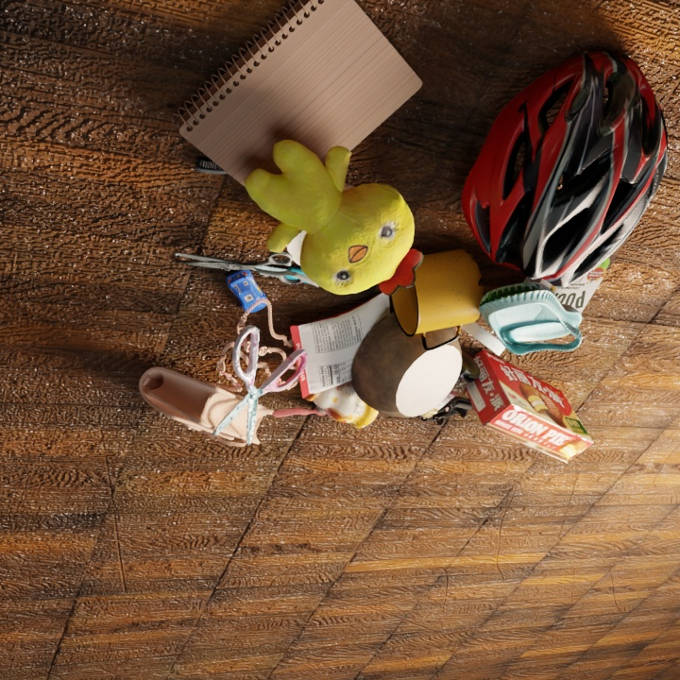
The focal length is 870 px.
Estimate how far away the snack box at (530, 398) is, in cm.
135.2
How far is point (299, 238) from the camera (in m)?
0.98
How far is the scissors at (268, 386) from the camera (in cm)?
107.4
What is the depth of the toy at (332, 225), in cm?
91.6
